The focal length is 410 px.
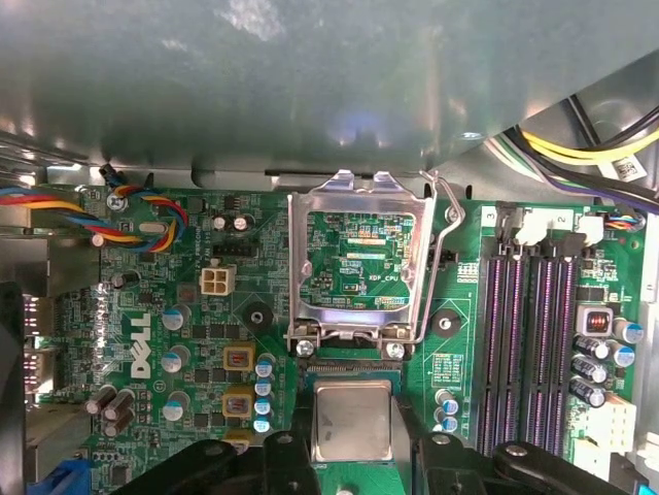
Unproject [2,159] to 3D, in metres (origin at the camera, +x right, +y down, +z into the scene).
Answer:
(-0.110, -0.031, 0.135)

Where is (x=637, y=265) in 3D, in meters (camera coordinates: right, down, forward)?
(0.125, 0.005, 0.163)

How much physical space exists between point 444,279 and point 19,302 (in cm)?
13.9

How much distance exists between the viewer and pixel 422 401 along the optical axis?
6.49 inches

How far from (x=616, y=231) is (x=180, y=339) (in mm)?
180

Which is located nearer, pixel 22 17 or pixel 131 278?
pixel 22 17

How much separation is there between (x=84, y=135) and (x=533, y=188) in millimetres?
162

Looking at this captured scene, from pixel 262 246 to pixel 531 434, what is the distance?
5.14 inches

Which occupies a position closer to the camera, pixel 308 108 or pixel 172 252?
pixel 308 108

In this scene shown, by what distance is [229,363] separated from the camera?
6.13 inches

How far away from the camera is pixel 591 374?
15.3 centimetres

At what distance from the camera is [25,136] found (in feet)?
0.360

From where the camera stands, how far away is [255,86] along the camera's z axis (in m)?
0.064

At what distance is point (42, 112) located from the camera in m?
0.084

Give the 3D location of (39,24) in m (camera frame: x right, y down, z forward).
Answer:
(-0.033, -0.026, 0.046)

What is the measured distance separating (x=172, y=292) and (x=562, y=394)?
0.524ft

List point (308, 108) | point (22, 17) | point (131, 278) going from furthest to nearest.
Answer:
point (131, 278)
point (308, 108)
point (22, 17)

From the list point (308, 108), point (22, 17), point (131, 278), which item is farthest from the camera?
point (131, 278)

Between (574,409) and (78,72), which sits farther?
(574,409)

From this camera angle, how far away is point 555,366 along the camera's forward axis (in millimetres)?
159

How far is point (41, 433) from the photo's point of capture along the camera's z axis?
136 mm

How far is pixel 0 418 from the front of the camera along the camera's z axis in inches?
4.29

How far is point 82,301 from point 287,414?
0.303 feet
